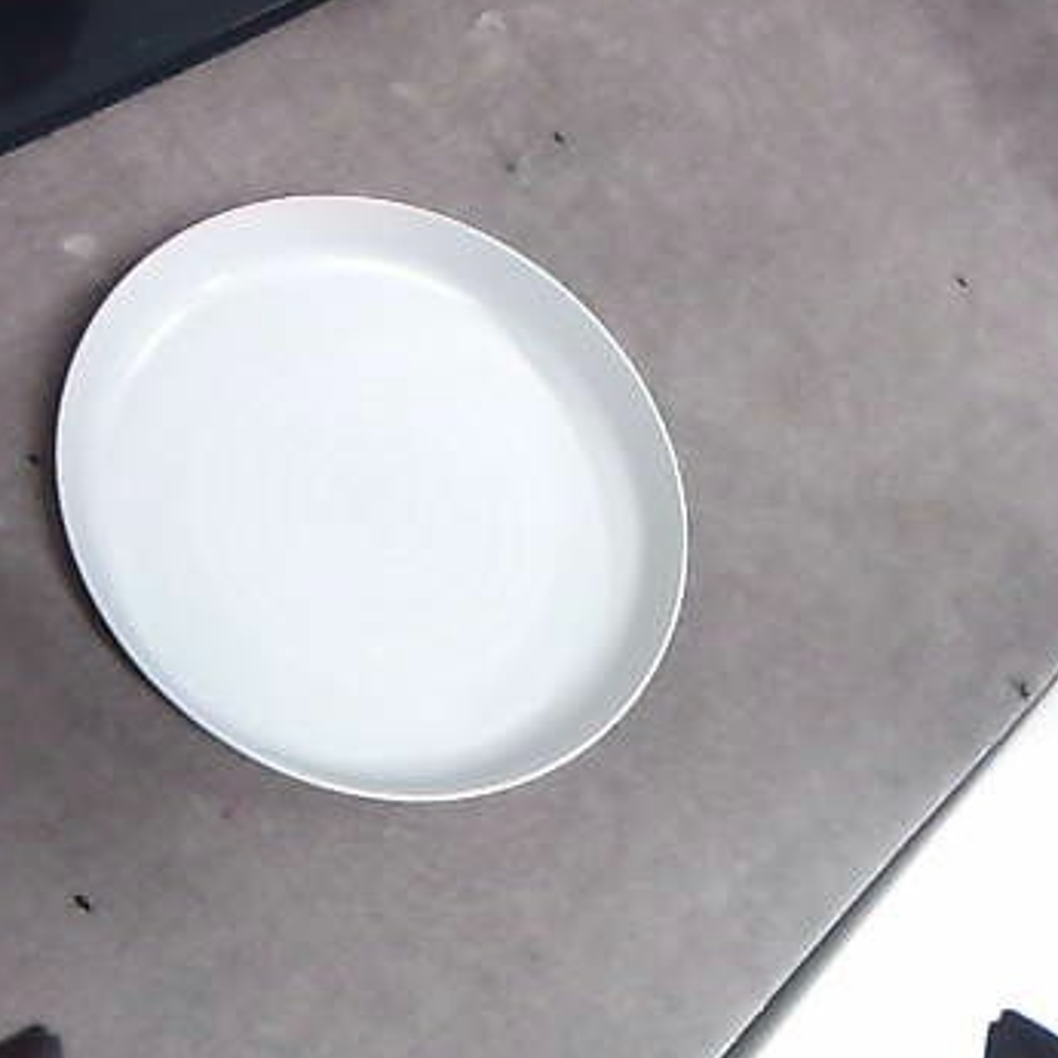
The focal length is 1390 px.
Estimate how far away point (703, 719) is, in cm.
44.0
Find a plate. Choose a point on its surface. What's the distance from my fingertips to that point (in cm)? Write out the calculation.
Where the fingertips would meet: at (540, 1057), depth ≈ 12.3 cm
Plate: at (372, 489), depth ≈ 41.5 cm
Forward = object depth - fingertip depth = 41.5 - 12.3 = 29.2 cm
Right of the fingertips ≈ -4.8 cm
Down from the fingertips ≈ -9.9 cm
Total distance = √(forward² + right² + down²) = √(29.2² + (-4.8)² + (-9.9)²) = 31.2 cm
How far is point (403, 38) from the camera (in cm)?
46.9
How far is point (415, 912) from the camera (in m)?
0.389
